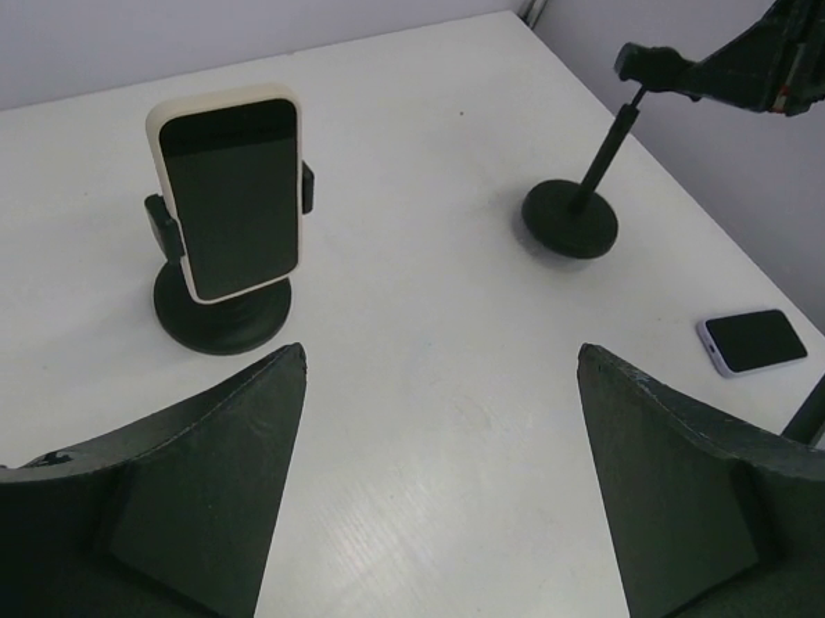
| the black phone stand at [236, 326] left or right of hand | Left |
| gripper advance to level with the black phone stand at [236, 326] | 0.184 m |
